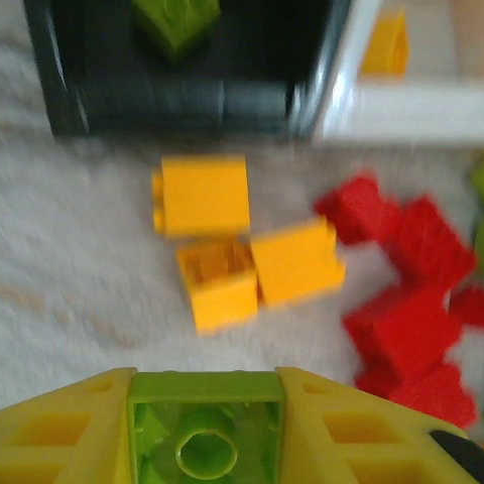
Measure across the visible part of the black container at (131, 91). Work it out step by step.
Physical size ≈ 11.9 cm
Opposite edges: (38, 68), (331, 68)
Size in pixels = 331 − 38 = 293 px
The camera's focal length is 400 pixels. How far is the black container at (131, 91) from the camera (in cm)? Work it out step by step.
Distance from the camera = focal length × physical size ÷ size in pixels = 400 × 11.9 ÷ 293 = 16.2 cm
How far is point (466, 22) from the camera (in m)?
0.23
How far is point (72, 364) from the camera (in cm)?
19.3
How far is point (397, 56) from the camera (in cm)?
20.8
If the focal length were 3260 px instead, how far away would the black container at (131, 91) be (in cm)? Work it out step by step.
Distance from the camera = focal length × physical size ÷ size in pixels = 3260 × 11.9 ÷ 293 = 132.4 cm
